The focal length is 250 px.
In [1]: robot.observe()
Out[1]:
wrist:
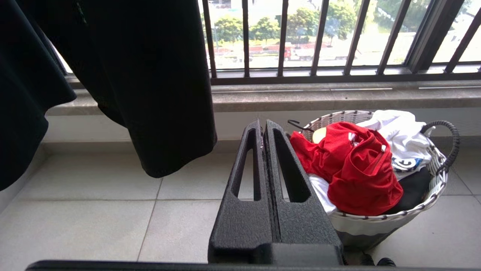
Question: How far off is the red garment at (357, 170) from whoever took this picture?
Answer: 0.476 meters.

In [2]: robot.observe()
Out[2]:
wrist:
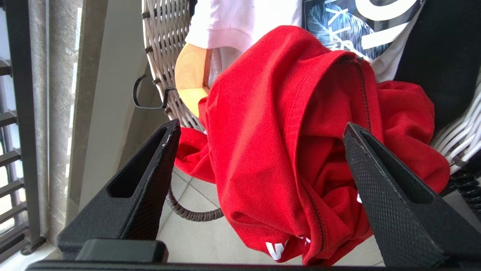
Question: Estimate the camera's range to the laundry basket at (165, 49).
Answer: 0.309 meters.

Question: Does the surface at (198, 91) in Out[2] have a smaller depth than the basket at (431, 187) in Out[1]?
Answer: Yes.

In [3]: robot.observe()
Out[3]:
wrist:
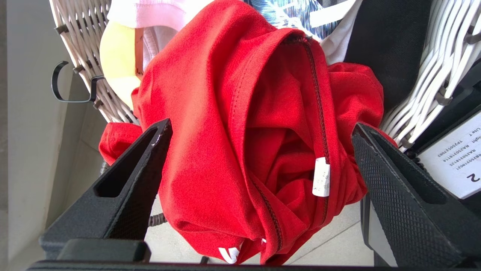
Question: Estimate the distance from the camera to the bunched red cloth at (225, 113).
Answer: 0.152 meters.

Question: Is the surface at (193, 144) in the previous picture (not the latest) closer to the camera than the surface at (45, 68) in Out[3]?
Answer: Yes.

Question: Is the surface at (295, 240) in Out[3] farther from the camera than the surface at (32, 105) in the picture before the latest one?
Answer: No.

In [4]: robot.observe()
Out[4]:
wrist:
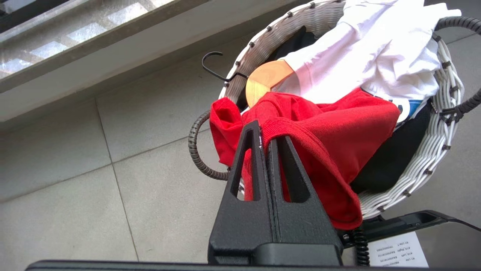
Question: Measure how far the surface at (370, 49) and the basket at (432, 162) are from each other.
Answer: 0.188 meters.

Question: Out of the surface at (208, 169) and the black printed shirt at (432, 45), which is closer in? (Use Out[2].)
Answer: The black printed shirt at (432, 45).

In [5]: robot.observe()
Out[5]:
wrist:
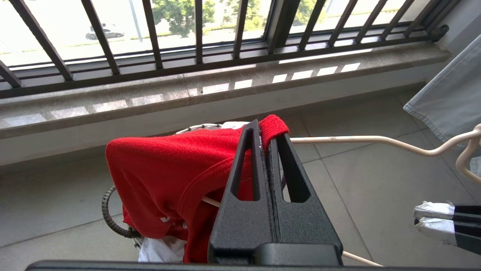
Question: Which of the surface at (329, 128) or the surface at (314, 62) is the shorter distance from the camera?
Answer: The surface at (314, 62).

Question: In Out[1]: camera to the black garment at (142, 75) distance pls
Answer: 0.285 meters.

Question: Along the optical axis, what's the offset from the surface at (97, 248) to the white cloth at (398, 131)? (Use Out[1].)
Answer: -0.174 meters.

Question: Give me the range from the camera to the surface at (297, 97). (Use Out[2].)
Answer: 0.172 meters.

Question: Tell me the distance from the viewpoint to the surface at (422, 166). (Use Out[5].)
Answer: 1.096 meters.

